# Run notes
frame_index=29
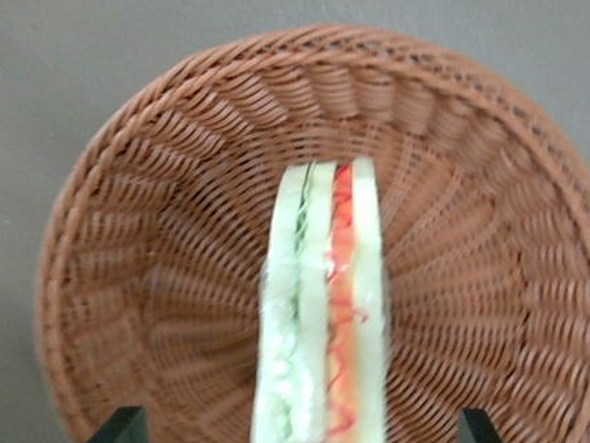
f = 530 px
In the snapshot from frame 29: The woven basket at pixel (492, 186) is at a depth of 271 millimeters.
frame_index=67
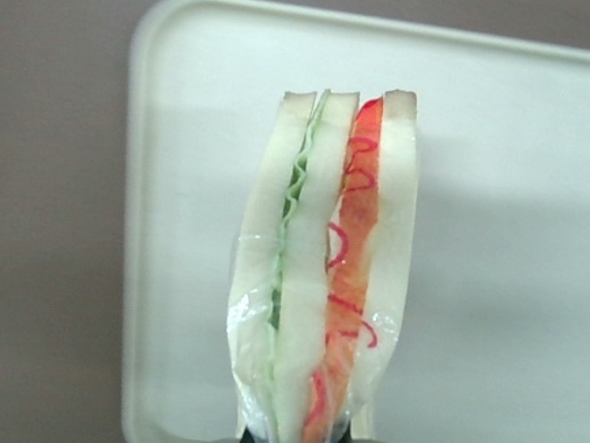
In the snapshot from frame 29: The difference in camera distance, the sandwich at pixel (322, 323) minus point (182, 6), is -89 millimeters.
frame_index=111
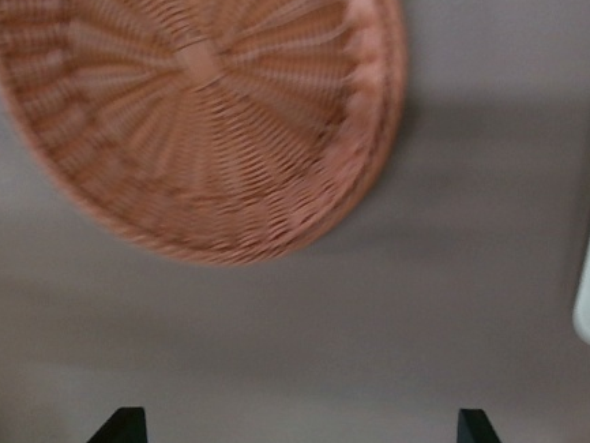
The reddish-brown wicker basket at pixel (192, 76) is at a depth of 411 millimeters.
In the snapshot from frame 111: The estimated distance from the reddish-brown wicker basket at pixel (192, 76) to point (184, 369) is 292 millimeters.
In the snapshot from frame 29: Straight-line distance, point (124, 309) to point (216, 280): 54 millimeters.
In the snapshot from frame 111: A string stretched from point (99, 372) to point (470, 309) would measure 389 millimeters.
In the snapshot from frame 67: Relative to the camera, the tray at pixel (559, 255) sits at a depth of 275 millimeters.
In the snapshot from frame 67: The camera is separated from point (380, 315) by 122 millimeters.
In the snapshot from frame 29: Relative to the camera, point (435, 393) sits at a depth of 299 millimeters.
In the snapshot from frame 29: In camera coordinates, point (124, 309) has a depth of 305 millimeters.
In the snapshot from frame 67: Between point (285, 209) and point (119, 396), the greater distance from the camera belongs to point (119, 396).
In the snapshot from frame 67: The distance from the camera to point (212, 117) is 275 millimeters.
